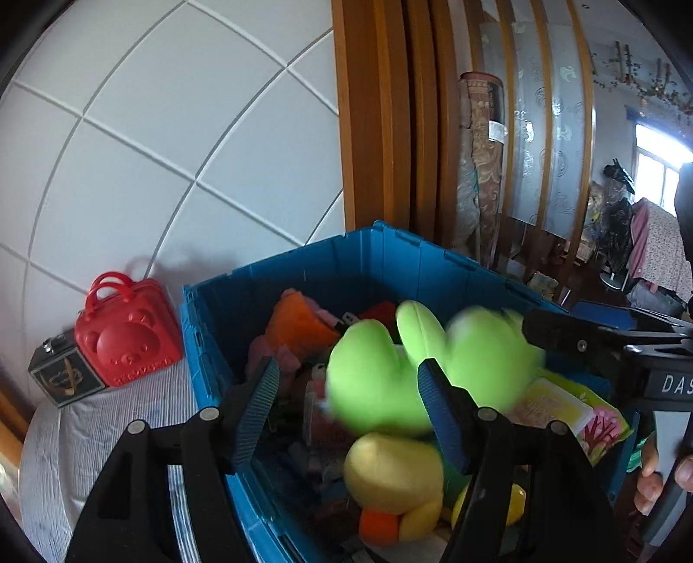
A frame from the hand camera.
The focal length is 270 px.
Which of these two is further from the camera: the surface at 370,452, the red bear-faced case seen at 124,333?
the red bear-faced case seen at 124,333

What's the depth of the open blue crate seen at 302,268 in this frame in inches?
about 18.5 inches

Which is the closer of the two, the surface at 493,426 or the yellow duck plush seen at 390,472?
the surface at 493,426

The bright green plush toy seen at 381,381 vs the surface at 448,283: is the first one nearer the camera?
yes

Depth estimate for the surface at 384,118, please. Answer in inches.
about 25.5 inches

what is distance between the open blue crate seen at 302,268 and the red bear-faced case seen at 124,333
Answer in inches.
about 18.0 inches

